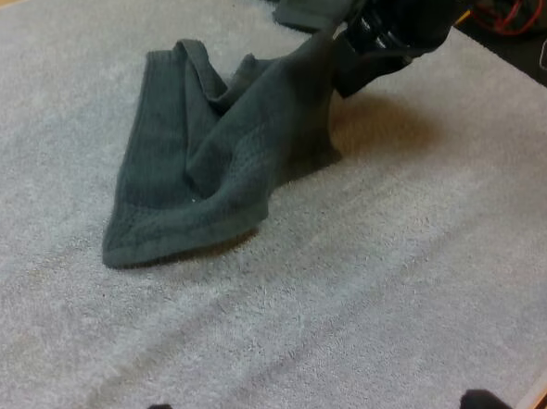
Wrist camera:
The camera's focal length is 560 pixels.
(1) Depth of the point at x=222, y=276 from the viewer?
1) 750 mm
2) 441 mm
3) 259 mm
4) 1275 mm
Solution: 2) 441 mm
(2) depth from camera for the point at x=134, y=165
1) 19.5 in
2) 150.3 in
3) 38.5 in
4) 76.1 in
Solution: 1) 19.5 in
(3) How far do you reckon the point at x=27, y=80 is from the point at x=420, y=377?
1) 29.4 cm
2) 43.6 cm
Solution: 2) 43.6 cm
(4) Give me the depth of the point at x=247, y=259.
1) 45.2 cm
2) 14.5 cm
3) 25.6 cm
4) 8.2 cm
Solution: 1) 45.2 cm
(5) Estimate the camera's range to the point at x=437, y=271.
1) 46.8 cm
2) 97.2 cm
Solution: 1) 46.8 cm
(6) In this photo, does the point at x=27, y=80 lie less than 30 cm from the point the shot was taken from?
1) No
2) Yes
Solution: 1) No
